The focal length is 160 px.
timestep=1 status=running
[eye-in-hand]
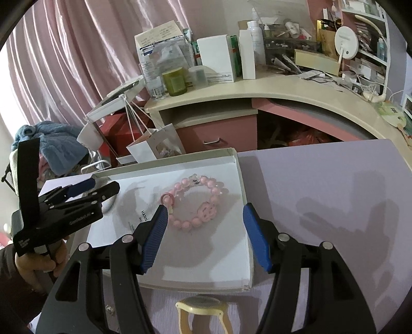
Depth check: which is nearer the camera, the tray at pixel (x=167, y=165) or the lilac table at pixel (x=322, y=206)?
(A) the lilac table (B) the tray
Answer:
(A) the lilac table
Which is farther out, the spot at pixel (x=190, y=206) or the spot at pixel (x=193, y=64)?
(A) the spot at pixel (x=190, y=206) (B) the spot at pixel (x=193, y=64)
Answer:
(B) the spot at pixel (x=193, y=64)
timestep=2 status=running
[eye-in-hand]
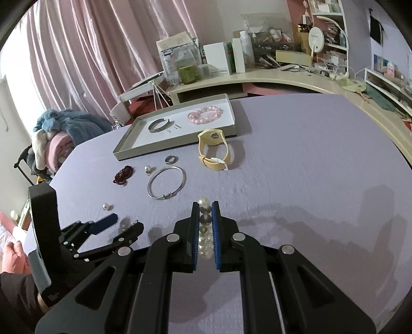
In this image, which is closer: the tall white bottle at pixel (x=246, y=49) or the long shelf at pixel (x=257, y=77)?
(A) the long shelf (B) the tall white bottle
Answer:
(A) the long shelf
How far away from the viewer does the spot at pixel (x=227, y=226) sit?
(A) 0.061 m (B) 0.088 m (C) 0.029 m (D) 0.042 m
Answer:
(B) 0.088 m
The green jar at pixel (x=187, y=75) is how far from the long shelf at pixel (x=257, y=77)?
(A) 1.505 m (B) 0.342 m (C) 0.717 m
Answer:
(B) 0.342 m
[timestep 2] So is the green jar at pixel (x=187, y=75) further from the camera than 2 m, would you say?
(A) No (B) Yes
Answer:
(A) No
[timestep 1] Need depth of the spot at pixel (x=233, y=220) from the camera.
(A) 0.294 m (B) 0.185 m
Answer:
(B) 0.185 m
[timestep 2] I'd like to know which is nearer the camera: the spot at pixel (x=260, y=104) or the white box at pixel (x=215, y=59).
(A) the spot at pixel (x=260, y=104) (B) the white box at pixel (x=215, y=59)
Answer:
(A) the spot at pixel (x=260, y=104)
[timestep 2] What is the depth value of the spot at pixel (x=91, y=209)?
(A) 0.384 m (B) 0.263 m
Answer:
(B) 0.263 m
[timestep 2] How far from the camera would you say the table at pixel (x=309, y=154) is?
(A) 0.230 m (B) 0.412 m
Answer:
(A) 0.230 m
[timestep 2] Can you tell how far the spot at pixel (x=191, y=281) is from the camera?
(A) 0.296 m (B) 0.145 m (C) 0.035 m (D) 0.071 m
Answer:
(B) 0.145 m
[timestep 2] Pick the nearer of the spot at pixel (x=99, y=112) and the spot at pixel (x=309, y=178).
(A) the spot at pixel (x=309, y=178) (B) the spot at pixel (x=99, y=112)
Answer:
(A) the spot at pixel (x=309, y=178)
